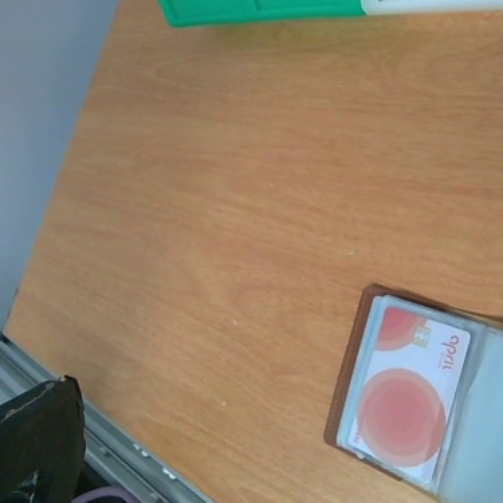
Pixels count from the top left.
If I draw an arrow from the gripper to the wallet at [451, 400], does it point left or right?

Right

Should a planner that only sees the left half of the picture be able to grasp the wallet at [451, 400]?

No

